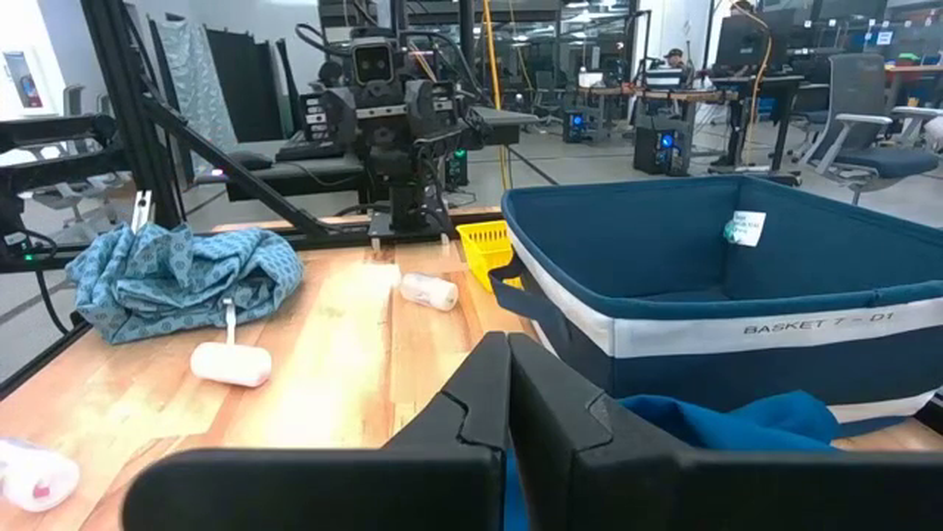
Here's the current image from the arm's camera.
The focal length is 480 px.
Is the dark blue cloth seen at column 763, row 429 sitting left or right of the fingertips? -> right
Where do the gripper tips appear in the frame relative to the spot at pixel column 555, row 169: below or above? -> below
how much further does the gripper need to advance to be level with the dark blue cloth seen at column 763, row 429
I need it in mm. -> 38
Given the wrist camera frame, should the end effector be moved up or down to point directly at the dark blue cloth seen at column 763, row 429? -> down
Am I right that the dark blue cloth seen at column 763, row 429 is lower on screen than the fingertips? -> yes
